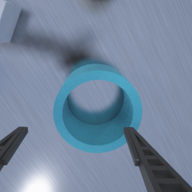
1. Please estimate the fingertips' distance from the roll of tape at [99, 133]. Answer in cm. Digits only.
11.4
